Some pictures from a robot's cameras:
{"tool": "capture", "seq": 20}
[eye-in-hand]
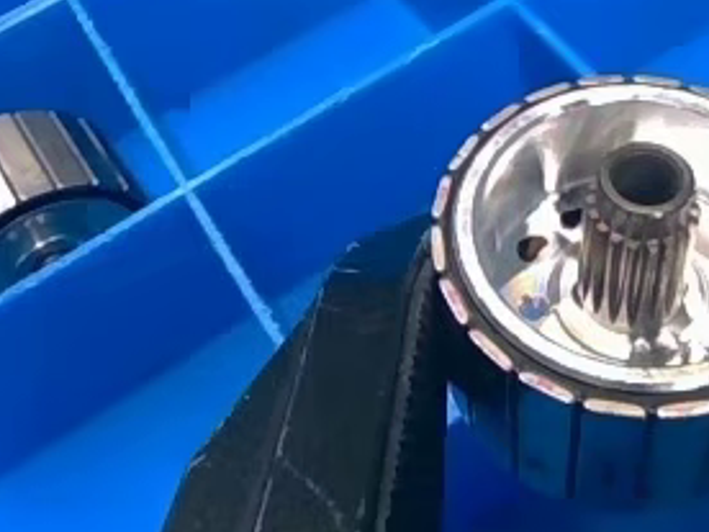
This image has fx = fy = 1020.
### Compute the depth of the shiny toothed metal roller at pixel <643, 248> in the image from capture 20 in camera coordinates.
79 mm

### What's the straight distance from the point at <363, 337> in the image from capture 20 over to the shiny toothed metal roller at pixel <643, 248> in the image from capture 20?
23 mm

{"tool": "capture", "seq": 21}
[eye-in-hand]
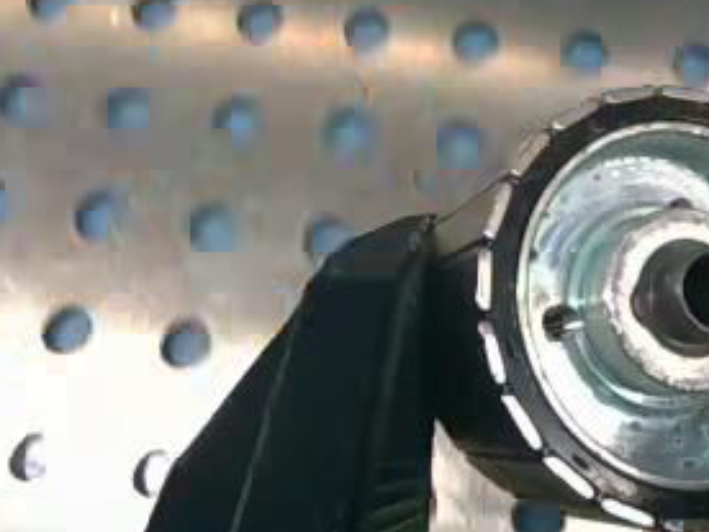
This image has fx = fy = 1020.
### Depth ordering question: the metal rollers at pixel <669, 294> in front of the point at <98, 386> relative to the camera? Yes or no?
yes

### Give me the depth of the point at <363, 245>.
94 mm

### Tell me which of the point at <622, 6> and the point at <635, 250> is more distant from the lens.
the point at <622, 6>

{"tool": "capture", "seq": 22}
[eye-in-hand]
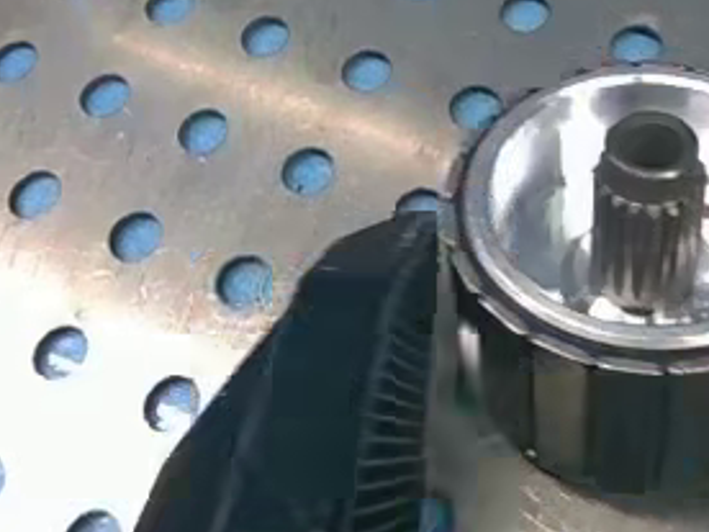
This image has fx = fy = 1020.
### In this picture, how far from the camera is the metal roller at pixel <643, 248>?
90 mm

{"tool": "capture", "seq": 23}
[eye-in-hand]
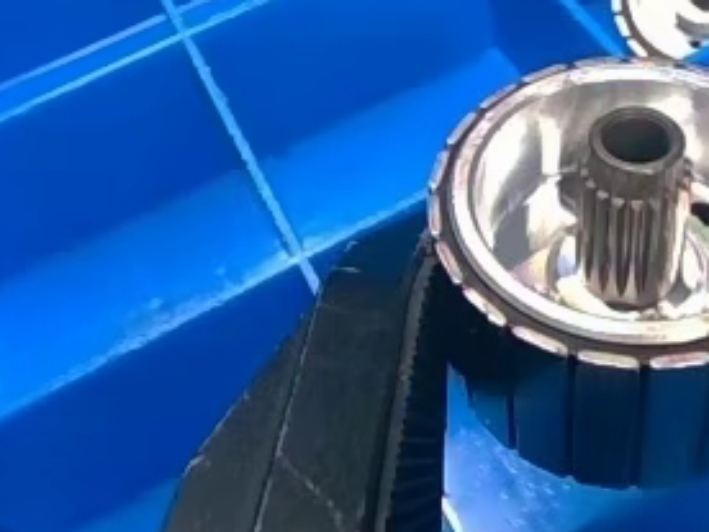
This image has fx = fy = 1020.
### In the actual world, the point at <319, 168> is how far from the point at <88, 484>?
67 mm

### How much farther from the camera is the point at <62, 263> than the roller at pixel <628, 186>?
108 mm

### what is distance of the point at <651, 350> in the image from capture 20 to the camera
81 mm

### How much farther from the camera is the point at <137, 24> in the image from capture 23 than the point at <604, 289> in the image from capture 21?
127 mm

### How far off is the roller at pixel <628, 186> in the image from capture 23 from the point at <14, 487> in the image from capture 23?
103 mm

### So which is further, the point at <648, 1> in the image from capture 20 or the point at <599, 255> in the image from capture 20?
the point at <648, 1> in the image from capture 20

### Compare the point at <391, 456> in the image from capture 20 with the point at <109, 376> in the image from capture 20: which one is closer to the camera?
the point at <391, 456> in the image from capture 20

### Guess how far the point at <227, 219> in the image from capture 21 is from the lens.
149 mm

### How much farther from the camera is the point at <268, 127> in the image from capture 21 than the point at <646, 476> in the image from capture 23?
61 mm

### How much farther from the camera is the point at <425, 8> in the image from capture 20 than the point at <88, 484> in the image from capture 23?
34 mm

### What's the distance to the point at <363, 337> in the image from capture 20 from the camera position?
76 mm

